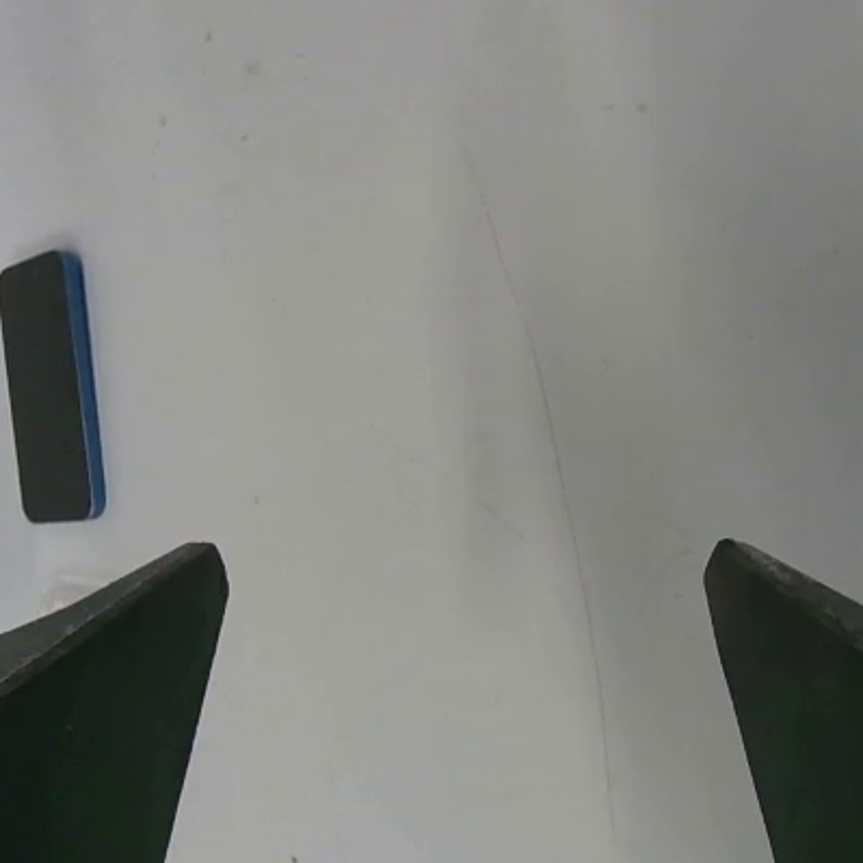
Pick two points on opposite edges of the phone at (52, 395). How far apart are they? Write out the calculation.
True span ≈ 14.5 cm
Edge pixels: (37, 257), (66, 519)
Span in pixels = √((66 - 37)² + (519 - 257)²) = 264 px
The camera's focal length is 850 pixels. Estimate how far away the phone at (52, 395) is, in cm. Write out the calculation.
Depth = focal length × true span / span in pixels = 850 × 14.5 / 264 = 46.7 cm
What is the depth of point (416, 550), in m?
0.342
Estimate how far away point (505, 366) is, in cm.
31.5
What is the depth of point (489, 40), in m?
0.310
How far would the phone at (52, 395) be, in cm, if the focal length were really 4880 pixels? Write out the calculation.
Depth = focal length × true span / span in pixels = 4880 × 14.5 / 264 = 268.0 cm
